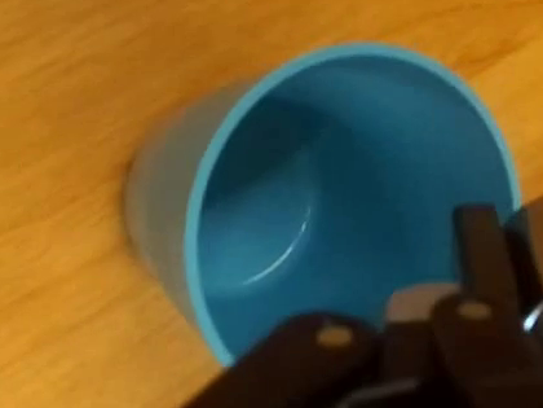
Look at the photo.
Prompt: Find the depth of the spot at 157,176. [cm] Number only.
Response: 20.5

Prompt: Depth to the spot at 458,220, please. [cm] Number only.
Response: 15.7

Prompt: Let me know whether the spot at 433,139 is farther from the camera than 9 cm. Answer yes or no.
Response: Yes.

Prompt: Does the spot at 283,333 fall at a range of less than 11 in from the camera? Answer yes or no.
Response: Yes.

